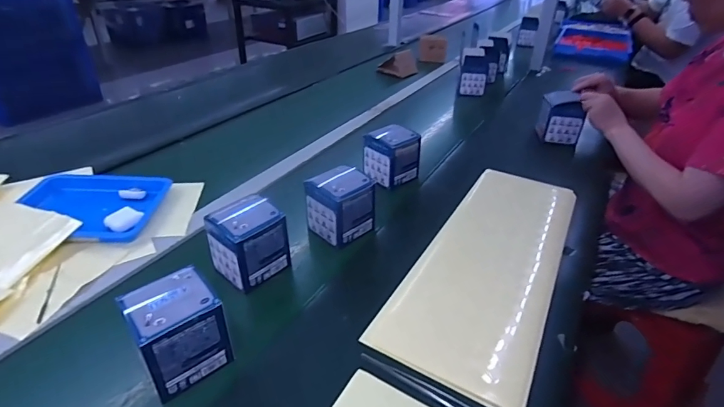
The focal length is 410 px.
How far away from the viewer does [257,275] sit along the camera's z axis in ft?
1.890

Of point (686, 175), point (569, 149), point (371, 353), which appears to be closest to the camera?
point (371, 353)

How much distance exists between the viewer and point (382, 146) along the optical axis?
0.775 m

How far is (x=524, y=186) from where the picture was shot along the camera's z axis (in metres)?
0.823

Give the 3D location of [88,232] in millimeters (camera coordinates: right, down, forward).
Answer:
(-425, 44, 650)

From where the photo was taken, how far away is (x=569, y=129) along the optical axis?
3.181 ft

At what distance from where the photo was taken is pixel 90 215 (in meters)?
0.704

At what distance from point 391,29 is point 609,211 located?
113.4 centimetres

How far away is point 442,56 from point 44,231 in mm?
1388

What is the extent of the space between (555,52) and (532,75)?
0.356 meters

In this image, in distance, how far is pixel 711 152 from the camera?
0.691 metres

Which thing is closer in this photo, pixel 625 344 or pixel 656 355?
pixel 656 355

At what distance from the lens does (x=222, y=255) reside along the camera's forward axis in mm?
572

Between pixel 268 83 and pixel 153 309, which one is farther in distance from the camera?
pixel 268 83

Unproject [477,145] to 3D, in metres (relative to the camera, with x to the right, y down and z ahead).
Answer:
(0.275, -0.140, 0.977)

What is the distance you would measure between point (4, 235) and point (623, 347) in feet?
5.604

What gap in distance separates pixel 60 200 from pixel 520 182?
2.768 ft

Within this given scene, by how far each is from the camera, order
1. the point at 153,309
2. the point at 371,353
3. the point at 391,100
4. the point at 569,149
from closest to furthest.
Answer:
the point at 153,309
the point at 371,353
the point at 569,149
the point at 391,100

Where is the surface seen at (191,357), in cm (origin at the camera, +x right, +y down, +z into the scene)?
(-17.7, 15.9, 44.0)

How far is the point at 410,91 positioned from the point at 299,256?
2.283 ft

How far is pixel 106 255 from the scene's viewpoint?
24.45 inches

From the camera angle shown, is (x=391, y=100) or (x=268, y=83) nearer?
(x=391, y=100)

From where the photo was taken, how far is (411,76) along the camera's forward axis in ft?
4.817
